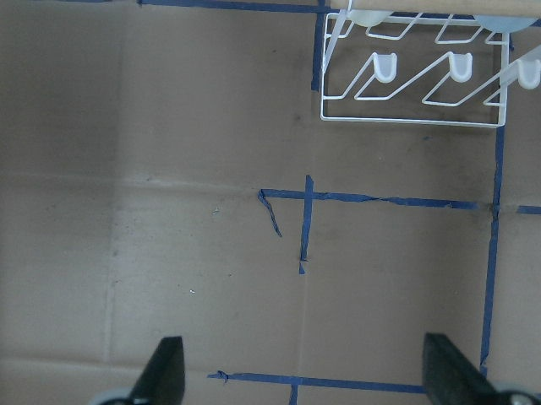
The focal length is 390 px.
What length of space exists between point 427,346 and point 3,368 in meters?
0.58

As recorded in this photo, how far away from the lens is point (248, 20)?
50.4 centimetres

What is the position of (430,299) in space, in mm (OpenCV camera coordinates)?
(202, 125, 502)

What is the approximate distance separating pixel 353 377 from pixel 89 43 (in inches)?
21.70

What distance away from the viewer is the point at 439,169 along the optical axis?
500 mm

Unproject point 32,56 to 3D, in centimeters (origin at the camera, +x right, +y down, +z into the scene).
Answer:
(-31.2, -19.1, 51.0)

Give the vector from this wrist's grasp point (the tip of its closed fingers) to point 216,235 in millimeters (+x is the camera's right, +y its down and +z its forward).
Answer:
(-83, -15, 347)

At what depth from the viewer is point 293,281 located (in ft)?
1.66

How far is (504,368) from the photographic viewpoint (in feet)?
1.64

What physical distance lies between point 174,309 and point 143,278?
0.06m

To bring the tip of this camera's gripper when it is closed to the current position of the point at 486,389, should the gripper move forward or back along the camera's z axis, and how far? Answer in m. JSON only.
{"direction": "back", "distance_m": 0.050}

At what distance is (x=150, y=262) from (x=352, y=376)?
0.30 metres

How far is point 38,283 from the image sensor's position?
513 mm

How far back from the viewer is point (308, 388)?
50.6 centimetres

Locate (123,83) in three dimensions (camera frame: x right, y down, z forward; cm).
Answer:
(-19.2, -15.3, 50.7)

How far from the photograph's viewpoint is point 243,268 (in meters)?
0.51

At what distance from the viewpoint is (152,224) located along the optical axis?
1.668ft

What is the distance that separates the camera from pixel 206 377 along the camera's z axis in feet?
1.67

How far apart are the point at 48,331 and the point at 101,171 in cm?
22.1

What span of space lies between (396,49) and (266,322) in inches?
15.24

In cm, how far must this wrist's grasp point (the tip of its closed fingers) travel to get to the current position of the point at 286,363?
37.8

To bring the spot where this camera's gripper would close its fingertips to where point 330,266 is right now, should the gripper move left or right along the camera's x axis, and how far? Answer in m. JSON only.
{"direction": "right", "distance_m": 0.063}
